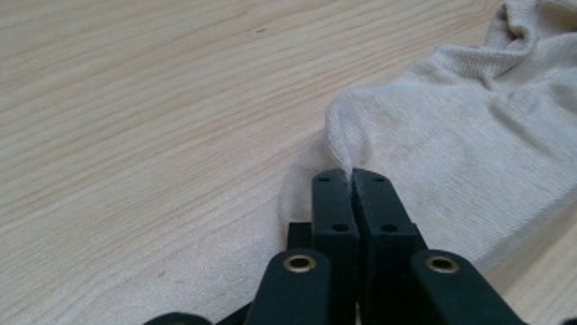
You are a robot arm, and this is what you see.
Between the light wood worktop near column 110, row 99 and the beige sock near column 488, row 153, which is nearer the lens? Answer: beige sock
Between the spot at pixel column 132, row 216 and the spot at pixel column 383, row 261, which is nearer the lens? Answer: spot at pixel column 383, row 261
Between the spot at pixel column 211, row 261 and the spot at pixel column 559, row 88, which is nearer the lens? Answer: spot at pixel column 211, row 261
